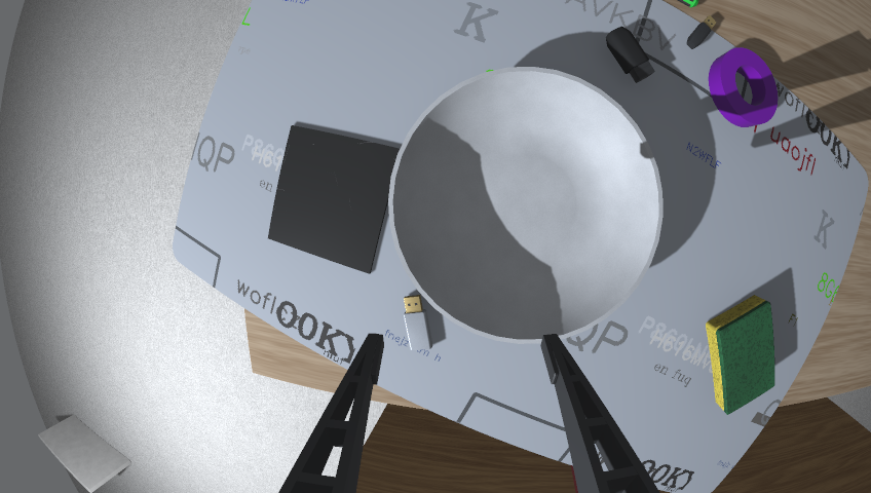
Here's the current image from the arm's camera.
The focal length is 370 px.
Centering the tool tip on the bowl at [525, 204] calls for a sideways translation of 2 inches to the right.
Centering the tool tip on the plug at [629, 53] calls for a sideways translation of 5 inches to the right.
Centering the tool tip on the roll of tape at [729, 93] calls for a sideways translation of 8 inches to the right.
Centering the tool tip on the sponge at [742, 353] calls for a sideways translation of 9 inches to the right.
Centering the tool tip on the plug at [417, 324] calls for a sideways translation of 1 inch to the left.
